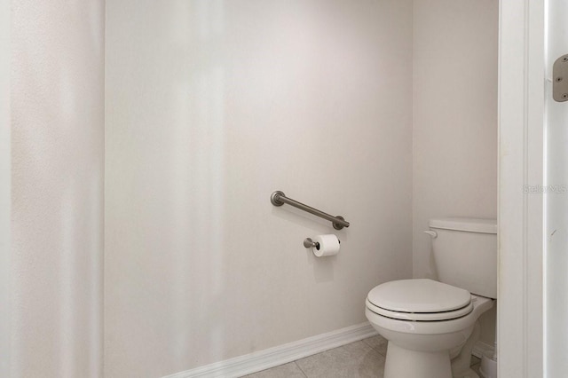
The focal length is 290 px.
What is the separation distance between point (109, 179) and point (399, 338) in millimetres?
1294

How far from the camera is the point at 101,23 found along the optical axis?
1085 mm

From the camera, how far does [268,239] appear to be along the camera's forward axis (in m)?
1.48

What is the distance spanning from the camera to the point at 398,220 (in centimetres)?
190

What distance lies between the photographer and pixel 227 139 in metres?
1.38

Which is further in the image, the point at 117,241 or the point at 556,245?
the point at 117,241

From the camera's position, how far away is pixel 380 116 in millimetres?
1829

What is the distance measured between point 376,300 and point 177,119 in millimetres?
1140

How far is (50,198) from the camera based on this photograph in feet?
1.81

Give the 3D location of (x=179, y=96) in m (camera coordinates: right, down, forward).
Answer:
(-0.46, -0.41, 1.28)

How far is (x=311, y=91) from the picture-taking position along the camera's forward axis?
5.24 feet

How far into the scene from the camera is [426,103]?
186 centimetres

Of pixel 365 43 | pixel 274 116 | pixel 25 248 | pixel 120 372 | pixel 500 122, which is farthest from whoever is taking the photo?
pixel 365 43

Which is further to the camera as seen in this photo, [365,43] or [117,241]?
[365,43]

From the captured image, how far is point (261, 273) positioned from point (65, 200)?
3.18 feet

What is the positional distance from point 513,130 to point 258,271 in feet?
3.82

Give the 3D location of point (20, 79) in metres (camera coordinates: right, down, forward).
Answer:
(-0.37, -0.15, 0.41)

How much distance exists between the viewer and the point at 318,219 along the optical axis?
1614 mm

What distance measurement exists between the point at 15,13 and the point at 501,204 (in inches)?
35.3

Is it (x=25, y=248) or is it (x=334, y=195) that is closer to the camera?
(x=25, y=248)

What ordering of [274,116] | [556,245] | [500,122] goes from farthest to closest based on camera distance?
[274,116]
[500,122]
[556,245]

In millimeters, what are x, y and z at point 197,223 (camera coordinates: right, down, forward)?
(-389, 154, 1317)

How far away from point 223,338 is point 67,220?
95cm
